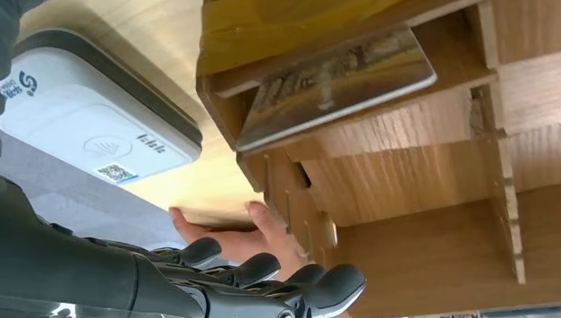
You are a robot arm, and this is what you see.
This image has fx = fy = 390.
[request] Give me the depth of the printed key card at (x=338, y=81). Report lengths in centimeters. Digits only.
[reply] 11.6
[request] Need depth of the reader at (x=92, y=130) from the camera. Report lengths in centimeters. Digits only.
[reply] 23.8
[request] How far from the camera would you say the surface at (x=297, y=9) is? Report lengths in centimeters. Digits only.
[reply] 15.4
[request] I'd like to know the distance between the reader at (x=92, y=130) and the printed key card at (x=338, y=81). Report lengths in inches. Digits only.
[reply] 7.2
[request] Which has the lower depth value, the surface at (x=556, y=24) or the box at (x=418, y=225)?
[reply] surface at (x=556, y=24)
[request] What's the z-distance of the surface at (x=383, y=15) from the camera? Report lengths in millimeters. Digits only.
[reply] 132
